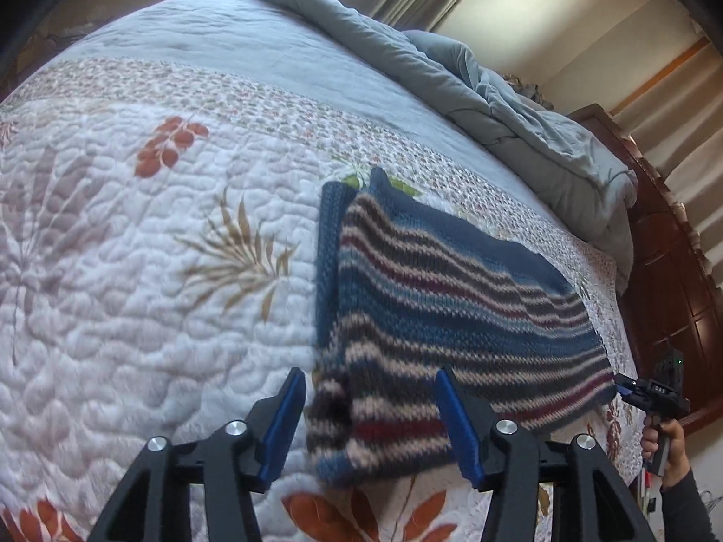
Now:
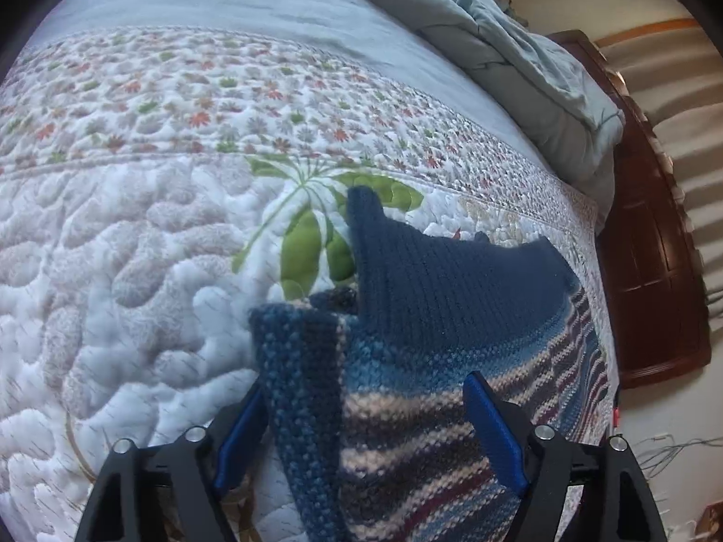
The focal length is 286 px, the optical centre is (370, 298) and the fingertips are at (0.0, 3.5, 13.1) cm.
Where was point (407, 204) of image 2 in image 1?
[411, 193]
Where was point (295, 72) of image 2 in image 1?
[355, 129]
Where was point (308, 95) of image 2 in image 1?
[361, 140]
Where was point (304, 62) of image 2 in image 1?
[360, 125]
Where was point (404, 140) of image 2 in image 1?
[416, 170]
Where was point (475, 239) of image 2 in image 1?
[459, 219]
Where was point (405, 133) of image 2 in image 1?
[418, 168]
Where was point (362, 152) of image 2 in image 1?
[388, 168]
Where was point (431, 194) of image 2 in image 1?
[429, 196]
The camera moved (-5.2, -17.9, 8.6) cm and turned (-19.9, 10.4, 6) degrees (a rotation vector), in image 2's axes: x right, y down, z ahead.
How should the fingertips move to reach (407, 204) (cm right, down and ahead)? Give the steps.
In image 1: (411, 193)
Lens distortion: small
Corrected for the turn = (411, 193) rotated by (19.9, -10.4, -6) degrees = (342, 57)
Parallax in y = 57 - 204 = -147 px
Pixels from centre = 57 - 298 = -241 px
Depth = (focal length × move down - pixels from centre × move ahead) / parallax = (286 × (-17.9) - (-241) × 8.6) / (-147) = (-5119.4 - (-2072.6)) / (-147) = -3046.8 / (-147) = 20.7 cm
Right of the camera ≈ 2.8 cm
Down from the camera ≈ -7.1 cm
From the fingertips = (right, down, depth) - fingertips = (2.8, -7.1, 20.7) - (0.0, 3.5, 13.1) = (2.8, -10.6, 7.6) cm
Between the fingers? no
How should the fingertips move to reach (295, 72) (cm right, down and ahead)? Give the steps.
In image 1: (355, 129)
Lens distortion: large, but it mostly cancels out here
Corrected for the turn = (355, 129) rotated by (19.9, -10.4, -6) degrees = (254, -54)
Parallax in y = -54 - 72 = -126 px
Pixels from centre = -54 - 298 = -352 px
Depth = (focal length × move down - pixels from centre × move ahead) / parallax = (286 × (-17.9) - (-352) × 8.6) / (-126) = (-5119.4 - (-3027.2)) / (-126) = -2092.2 / (-126) = 16.6 cm
Right of the camera ≈ -5.8 cm
Down from the camera ≈ -17.7 cm
From the fingertips = (right, down, depth) - fingertips = (-5.8, -17.7, 16.6) - (0.0, 3.5, 13.1) = (-5.8, -21.2, 3.5) cm
Between the fingers? no
